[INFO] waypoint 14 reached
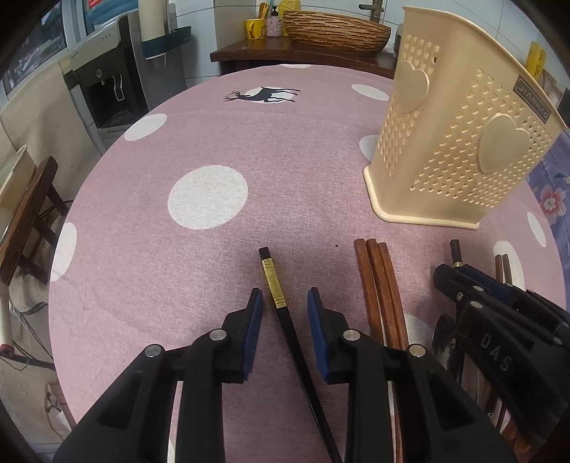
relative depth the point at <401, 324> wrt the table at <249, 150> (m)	-0.08
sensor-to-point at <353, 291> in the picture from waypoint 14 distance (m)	0.13
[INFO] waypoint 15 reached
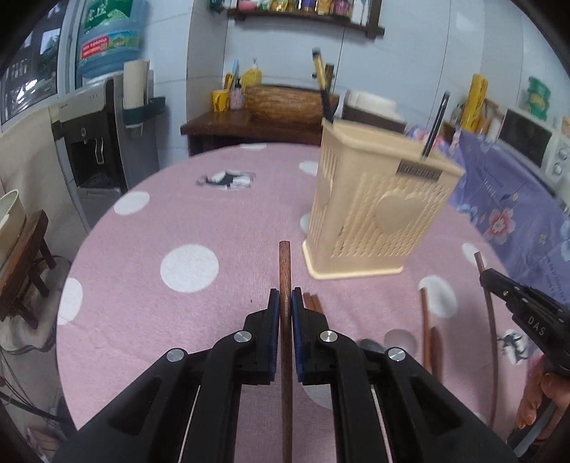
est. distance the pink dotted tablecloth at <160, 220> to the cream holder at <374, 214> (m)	0.28
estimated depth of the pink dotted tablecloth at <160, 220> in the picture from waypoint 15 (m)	0.28
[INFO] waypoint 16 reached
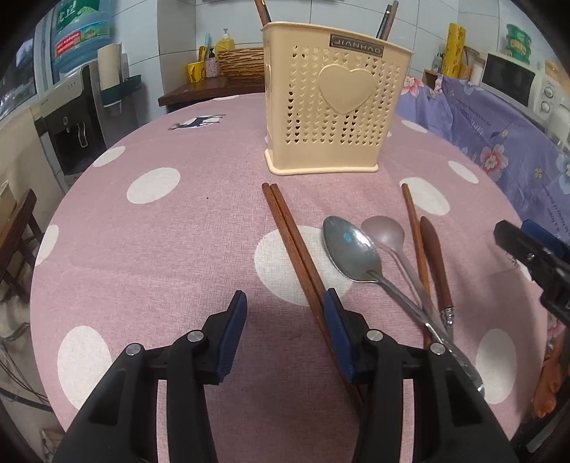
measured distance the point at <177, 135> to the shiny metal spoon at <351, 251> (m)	0.33
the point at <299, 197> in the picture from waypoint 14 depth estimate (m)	0.17
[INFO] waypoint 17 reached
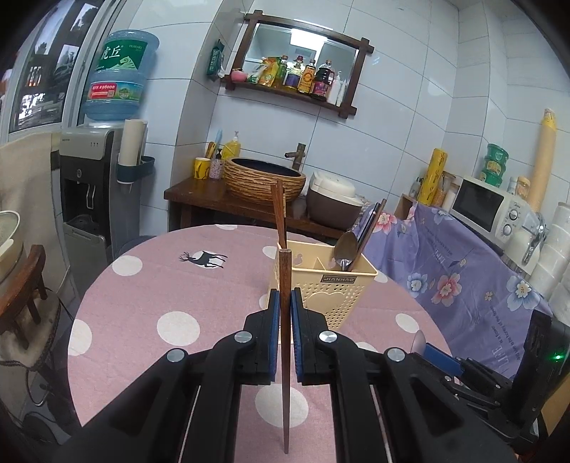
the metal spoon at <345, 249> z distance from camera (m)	0.33
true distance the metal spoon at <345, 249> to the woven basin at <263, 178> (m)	0.60
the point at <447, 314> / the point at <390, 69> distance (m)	1.40
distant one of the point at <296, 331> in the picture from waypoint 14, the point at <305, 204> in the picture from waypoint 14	point at <305, 204> in the picture from waypoint 14
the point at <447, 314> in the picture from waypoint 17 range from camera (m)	0.68
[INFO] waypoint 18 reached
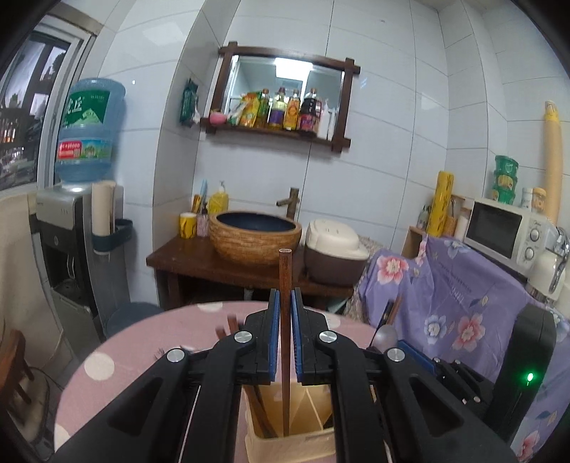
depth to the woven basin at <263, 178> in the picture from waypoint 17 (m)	0.83
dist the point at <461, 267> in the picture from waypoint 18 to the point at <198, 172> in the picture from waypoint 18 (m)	1.39
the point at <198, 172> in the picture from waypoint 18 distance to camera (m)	1.08
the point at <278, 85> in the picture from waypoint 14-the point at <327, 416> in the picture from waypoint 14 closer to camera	point at <327, 416> in the picture from waypoint 14
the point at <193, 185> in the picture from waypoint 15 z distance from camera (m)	0.36
